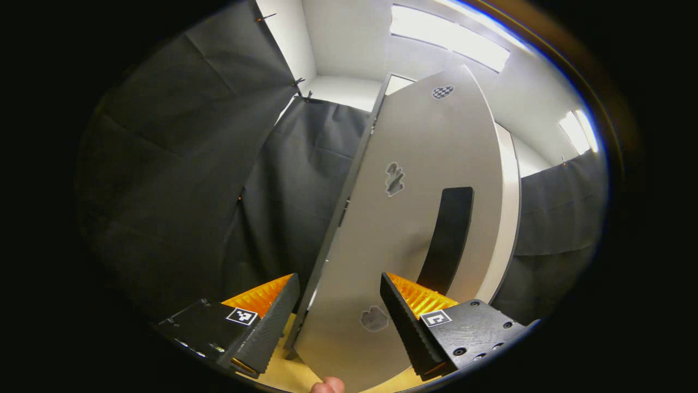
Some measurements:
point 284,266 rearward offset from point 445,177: 21.5 inches
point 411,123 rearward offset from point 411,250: 3.7 inches
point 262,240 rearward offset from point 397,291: 24.7 inches
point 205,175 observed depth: 18.3 inches
